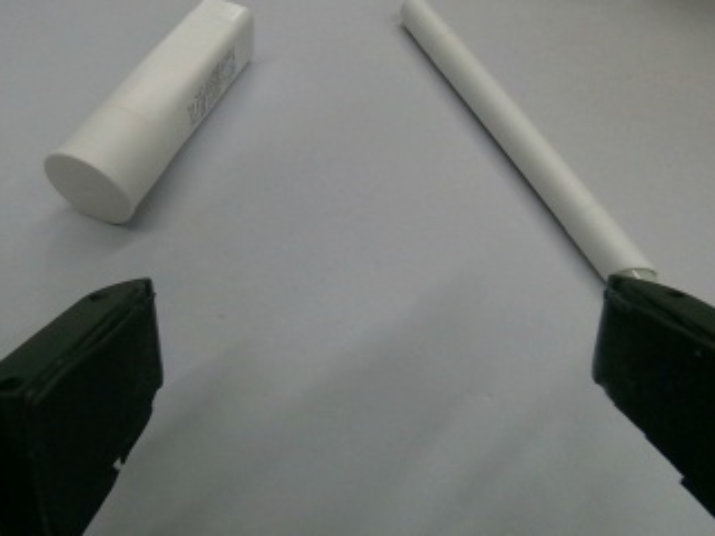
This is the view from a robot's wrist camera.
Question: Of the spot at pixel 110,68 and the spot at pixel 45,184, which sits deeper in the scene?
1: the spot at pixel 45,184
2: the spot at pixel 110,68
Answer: 2

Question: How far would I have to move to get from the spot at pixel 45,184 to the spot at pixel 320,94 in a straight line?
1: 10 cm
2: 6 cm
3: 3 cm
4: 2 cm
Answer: 1

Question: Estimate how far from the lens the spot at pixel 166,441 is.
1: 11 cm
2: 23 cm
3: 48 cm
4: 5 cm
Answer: 1

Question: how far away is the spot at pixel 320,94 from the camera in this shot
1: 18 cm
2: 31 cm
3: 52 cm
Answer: 1

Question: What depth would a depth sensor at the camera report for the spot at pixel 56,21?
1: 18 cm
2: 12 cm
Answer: 1

